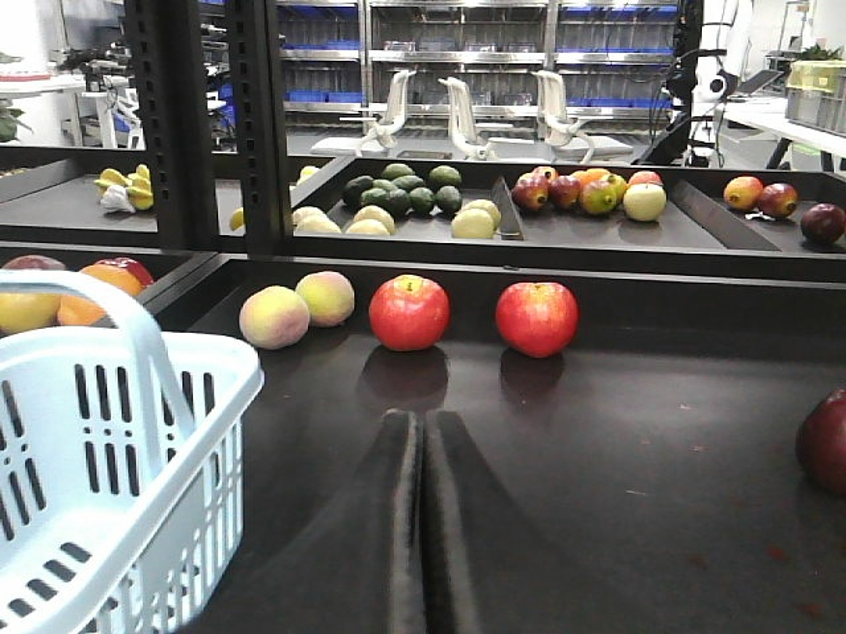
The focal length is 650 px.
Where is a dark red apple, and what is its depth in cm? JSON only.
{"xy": [824, 221], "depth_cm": 119.6}
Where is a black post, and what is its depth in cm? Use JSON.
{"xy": [163, 27], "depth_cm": 86.1}
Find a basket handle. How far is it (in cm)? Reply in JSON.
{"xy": [124, 311], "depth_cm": 30.5}
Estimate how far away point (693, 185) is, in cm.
156.4
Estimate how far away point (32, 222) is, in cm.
131.8
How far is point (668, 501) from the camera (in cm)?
54.1
